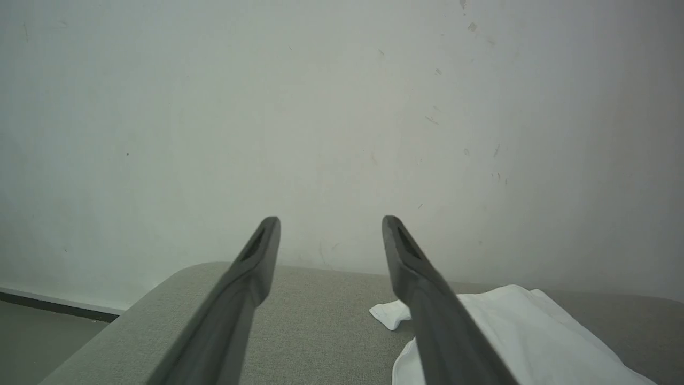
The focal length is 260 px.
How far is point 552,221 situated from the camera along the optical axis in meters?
0.59

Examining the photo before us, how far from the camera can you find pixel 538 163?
55.7 cm

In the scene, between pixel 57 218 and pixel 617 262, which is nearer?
pixel 617 262

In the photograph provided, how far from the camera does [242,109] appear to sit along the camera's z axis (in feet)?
1.96

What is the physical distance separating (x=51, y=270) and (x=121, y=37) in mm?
802

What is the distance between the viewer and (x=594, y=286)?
62.0cm

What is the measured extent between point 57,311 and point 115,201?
21.94 inches

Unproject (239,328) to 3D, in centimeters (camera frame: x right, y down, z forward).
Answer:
(-2.6, 3.7, 6.8)

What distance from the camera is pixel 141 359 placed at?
0.32 metres

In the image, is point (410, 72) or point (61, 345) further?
point (61, 345)

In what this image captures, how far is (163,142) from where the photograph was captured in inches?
25.34

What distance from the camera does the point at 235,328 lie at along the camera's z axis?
65 millimetres

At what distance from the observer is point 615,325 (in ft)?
1.28

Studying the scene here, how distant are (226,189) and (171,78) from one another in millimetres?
285

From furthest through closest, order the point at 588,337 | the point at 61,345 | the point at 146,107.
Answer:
the point at 61,345 → the point at 146,107 → the point at 588,337

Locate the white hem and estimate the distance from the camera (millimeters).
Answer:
[513, 331], 366 millimeters

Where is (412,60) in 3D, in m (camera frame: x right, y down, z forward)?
(0.149, -0.256, 0.529)

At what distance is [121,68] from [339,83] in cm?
51.8
